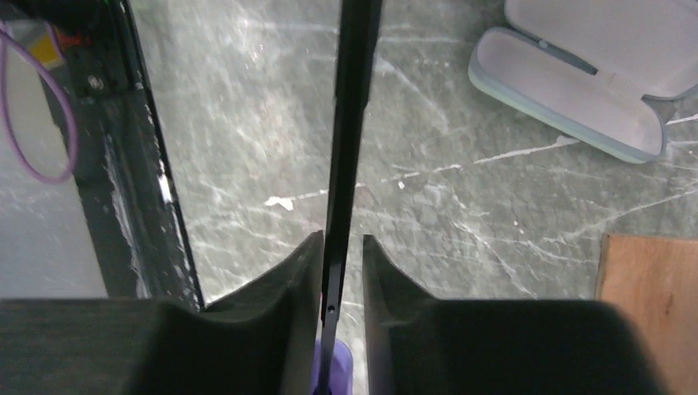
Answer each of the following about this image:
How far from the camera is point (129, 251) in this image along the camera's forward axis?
1.397ft

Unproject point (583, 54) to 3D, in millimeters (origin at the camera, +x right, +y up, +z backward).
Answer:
(210, 130, -325)

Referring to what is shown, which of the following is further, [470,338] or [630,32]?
[630,32]

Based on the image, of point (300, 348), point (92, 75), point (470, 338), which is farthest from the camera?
point (92, 75)

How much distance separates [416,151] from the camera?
36.8cm

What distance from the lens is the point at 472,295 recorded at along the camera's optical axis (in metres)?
0.377

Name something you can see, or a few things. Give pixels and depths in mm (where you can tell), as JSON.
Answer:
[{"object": "shaft", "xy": [352, 123]}, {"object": "pale open clamshell case", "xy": [576, 82], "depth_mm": 325}, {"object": "handle", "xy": [337, 366]}]

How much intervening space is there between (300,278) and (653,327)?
1.335 feet

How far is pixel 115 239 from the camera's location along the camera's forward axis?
1.402ft

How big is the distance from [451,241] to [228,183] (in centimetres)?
25.4

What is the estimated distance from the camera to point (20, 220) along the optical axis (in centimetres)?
44.6

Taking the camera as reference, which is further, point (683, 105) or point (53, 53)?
point (53, 53)

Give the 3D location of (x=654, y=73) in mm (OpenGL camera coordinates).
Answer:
(268, 109, -316)

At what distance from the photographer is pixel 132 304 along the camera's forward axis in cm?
3.4

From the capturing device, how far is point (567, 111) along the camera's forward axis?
0.305 metres

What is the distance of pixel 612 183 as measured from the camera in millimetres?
344

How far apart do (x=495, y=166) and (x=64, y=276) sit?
1.749 feet

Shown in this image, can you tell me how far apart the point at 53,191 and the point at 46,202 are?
1.8cm
